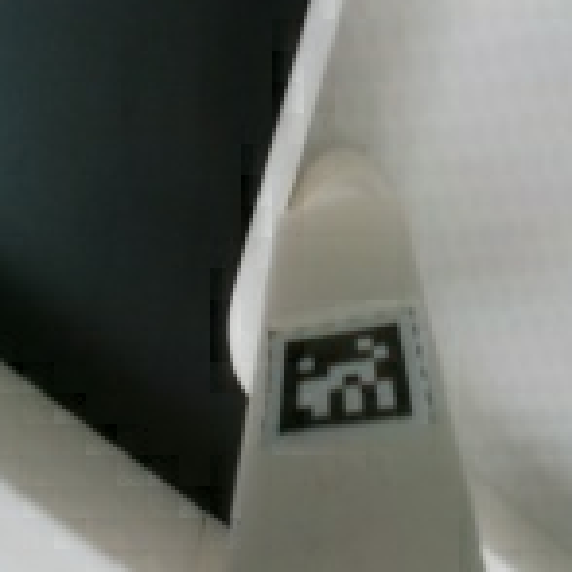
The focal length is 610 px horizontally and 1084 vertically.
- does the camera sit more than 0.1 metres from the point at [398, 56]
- yes
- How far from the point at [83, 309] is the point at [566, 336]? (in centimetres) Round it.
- About 14 centimetres apart.
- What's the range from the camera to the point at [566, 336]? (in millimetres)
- It's about 176 millimetres away.
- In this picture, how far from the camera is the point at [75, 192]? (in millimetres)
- Roughly 183 millimetres from the viewpoint.
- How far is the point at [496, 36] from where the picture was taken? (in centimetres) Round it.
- Estimated at 16 centimetres.
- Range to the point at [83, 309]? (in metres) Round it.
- Looks like 0.19 metres.
